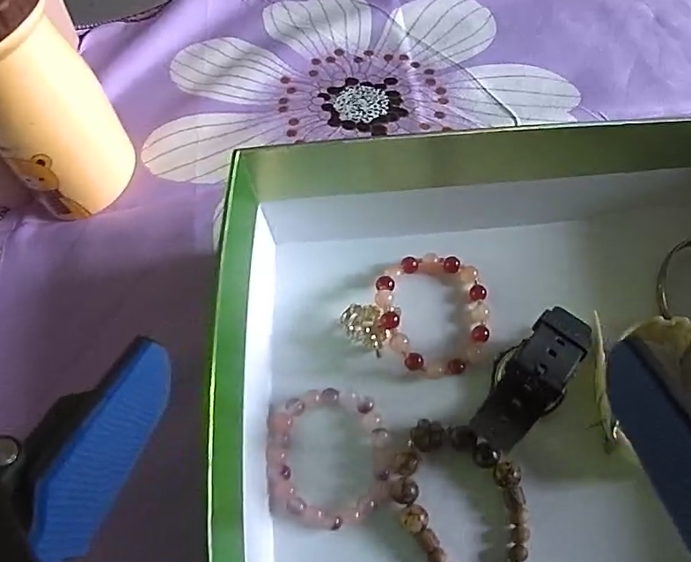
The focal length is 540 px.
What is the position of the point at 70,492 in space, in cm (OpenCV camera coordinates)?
(-4.5, 3.6, 7.6)

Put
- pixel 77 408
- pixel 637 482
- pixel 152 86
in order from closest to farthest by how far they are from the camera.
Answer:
pixel 77 408 < pixel 637 482 < pixel 152 86

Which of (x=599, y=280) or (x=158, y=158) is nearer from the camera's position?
(x=599, y=280)

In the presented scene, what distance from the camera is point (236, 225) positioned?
0.653 feet

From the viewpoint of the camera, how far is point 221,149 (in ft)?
0.989

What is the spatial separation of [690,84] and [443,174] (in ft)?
0.722

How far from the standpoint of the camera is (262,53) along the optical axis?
13.06 inches

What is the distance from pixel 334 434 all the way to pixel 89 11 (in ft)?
4.468

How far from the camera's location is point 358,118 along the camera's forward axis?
0.989 ft

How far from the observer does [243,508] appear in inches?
6.96

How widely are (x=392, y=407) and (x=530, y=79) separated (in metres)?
0.216

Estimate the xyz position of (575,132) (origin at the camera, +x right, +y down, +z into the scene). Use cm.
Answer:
(9.2, -5.7, 19.7)

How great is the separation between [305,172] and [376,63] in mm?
145

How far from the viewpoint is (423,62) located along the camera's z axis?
319mm

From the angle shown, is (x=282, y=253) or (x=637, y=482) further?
(x=282, y=253)

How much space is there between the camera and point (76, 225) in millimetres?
285

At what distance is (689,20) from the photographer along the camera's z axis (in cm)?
32.1

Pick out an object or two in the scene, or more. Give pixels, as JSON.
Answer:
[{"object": "brown wooden bead bracelet", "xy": [466, 509]}, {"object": "pink bead bracelet", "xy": [327, 460]}]
